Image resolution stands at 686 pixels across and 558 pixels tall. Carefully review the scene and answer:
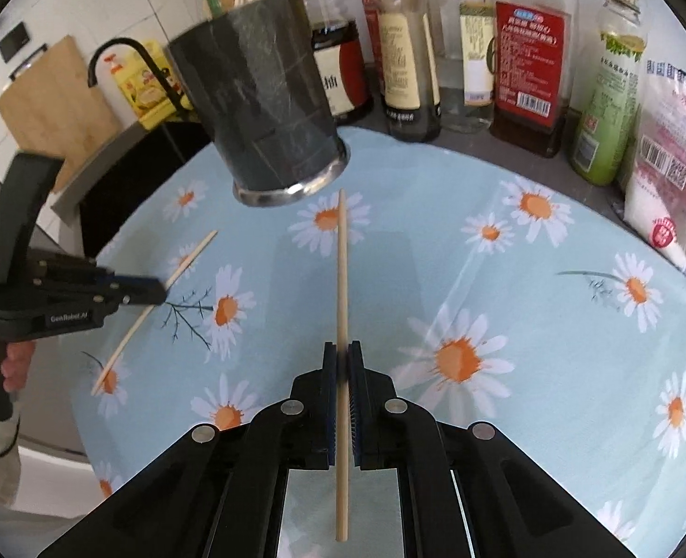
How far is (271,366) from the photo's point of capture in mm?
158

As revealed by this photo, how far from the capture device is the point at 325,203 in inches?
8.71

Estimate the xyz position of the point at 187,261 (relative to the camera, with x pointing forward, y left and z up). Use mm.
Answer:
(222, 134, 16)

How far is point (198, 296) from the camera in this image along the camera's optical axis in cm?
19.8

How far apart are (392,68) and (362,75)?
8.2 cm

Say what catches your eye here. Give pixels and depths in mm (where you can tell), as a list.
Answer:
- daisy-print worktop (545, 296): 143 mm
- holder (261, 105): 163 mm
- packet (672, 156)

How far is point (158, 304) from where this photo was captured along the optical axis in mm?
199

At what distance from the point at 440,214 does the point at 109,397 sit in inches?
11.88

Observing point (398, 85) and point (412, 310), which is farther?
point (398, 85)

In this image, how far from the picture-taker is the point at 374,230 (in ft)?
0.641

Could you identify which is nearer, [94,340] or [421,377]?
[421,377]

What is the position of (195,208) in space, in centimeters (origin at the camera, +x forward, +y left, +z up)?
(26.4, 15.3, 7.4)

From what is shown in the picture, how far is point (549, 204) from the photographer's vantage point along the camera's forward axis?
0.175 metres

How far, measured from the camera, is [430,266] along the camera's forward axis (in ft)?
0.562

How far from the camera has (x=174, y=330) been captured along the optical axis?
0.609 ft

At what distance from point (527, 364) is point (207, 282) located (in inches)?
8.73

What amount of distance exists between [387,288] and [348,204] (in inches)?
3.16

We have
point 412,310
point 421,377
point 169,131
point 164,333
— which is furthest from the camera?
point 169,131
